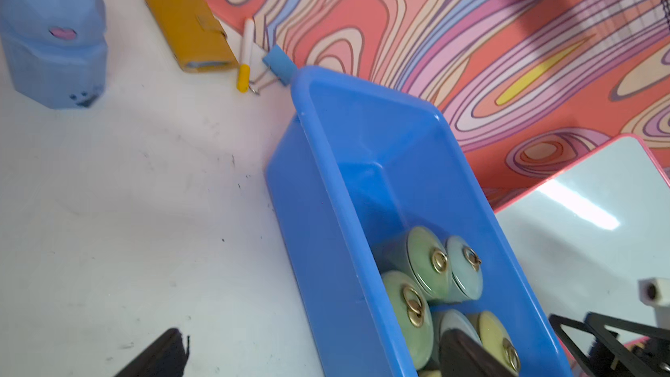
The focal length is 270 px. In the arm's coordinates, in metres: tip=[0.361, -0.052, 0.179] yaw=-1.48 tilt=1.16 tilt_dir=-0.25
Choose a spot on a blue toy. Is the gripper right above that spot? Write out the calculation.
Blue toy: at (50, 39)
Where the gripper would land: (183, 363)
Offset right in the picture ≈ -0.144 m
Offset up in the picture ≈ 0.169 m
Picture right, in the arm's axes = (cos(yaw), sin(yaw)) = (cos(-1.48), sin(-1.48)) = (0.091, -0.996)
Picture up, in the arm's axes = (-sin(yaw), cos(yaw)) = (0.996, 0.091)
Move = offset right × picture right + offset up × picture up = -0.144 × (0.091, -0.996) + 0.169 × (0.996, 0.091) = (0.155, 0.159) m
New position = tip + move = (0.361, -0.052) + (0.155, 0.159) = (0.516, 0.107) m
Distance to move = √(0.155² + 0.159²) = 0.222 m
Lined up (within 0.02 m)? 0.222 ≥ 0.02, so no
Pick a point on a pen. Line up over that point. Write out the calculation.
Pen: at (246, 51)
Where the gripper would land: (183, 363)
Offset right in the picture ≈ -0.006 m (measured parallel to the ground, though from here the point appears right of the landing spot)
Offset up in the picture ≈ 0.355 m
Picture right, in the arm's axes = (cos(yaw), sin(yaw)) = (cos(-1.48), sin(-1.48)) = (0.091, -0.996)
Picture up, in the arm's axes = (-sin(yaw), cos(yaw)) = (0.996, 0.091)
Move = offset right × picture right + offset up × picture up = -0.006 × (0.091, -0.996) + 0.355 × (0.996, 0.091) = (0.353, 0.038) m
New position = tip + move = (0.361, -0.052) + (0.353, 0.038) = (0.714, -0.014) m
Distance to move = √(0.353² + 0.038²) = 0.355 m
Lined up before the move (within 0.02 m)? 0.355 ≥ 0.02, so no
